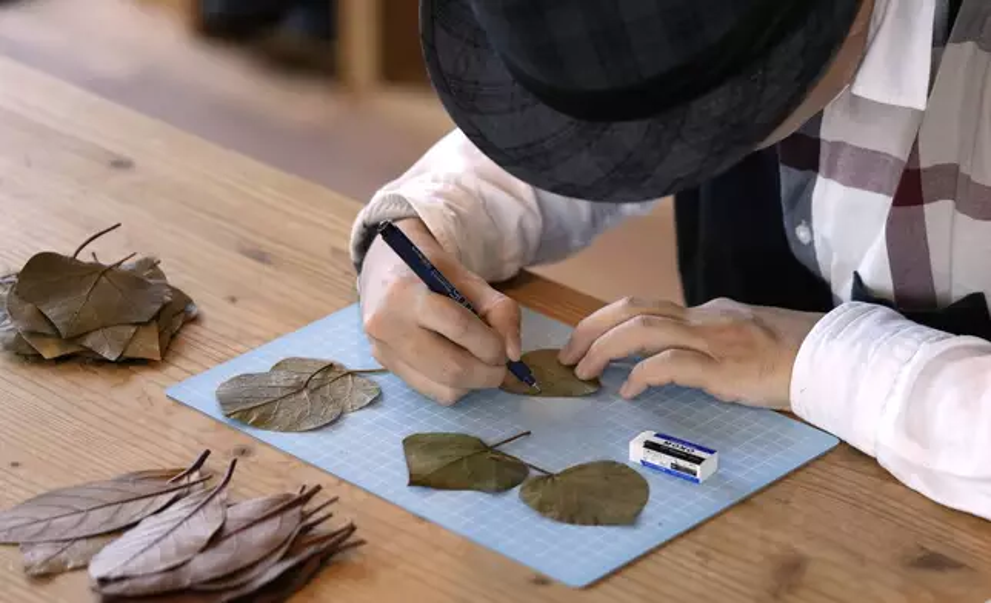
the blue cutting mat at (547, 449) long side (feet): 1.3
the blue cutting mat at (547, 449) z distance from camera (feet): 5.0
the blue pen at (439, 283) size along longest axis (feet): 0.5
